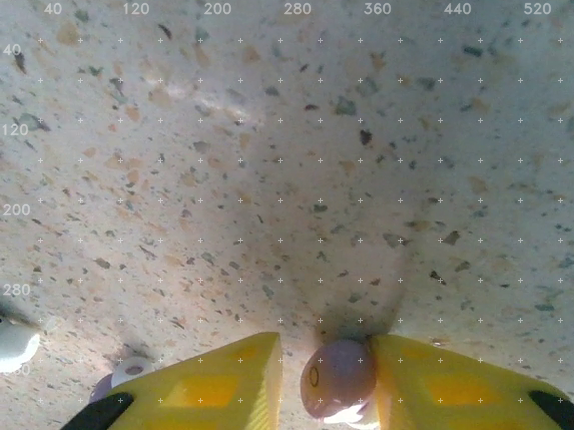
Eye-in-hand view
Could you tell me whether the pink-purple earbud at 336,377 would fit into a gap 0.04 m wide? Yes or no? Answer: yes
